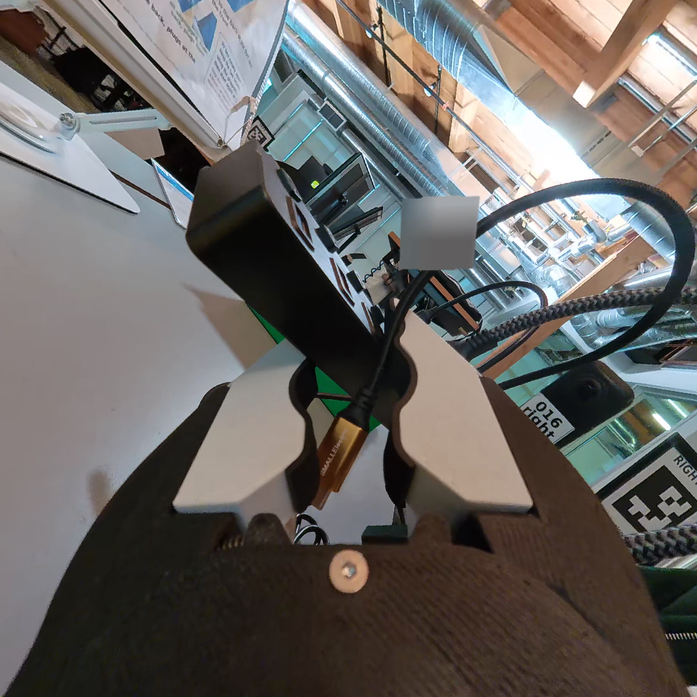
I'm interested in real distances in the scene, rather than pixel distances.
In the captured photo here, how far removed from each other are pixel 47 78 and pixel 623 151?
4812 millimetres

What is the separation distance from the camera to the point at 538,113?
232.7 cm

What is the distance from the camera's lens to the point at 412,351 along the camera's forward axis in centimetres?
10.6

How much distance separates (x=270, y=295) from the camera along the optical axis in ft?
0.284

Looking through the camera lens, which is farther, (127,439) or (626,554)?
(127,439)

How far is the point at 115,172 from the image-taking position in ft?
1.539

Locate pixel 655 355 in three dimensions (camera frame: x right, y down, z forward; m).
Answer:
(3.382, 0.078, 3.517)

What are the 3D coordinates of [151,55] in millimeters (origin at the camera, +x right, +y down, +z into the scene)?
(-169, -251, 285)

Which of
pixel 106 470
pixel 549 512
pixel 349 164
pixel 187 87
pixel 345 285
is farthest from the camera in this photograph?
pixel 349 164

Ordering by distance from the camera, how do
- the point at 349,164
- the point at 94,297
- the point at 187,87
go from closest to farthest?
the point at 94,297
the point at 187,87
the point at 349,164

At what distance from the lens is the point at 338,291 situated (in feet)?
0.301

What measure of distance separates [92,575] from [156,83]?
39.1 cm

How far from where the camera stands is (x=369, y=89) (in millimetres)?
4918

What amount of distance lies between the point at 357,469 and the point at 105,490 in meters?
0.294

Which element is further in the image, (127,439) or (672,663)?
(127,439)

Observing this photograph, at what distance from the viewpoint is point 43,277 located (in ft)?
0.727

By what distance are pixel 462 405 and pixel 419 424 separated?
1.4cm

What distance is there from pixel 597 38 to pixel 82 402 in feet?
12.952

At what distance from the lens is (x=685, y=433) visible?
244.3 centimetres

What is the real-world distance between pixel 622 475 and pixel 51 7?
3.755ft

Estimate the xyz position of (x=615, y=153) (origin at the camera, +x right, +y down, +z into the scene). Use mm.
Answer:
(1862, -1357, 2242)

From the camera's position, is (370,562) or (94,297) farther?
(94,297)

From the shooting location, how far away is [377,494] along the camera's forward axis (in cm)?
40.2
